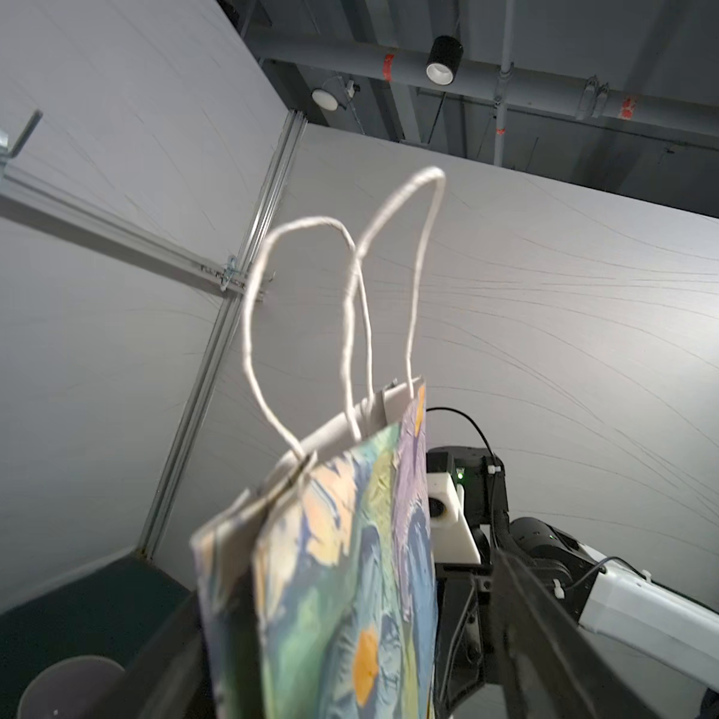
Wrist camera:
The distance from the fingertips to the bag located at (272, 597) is 3.0 cm.
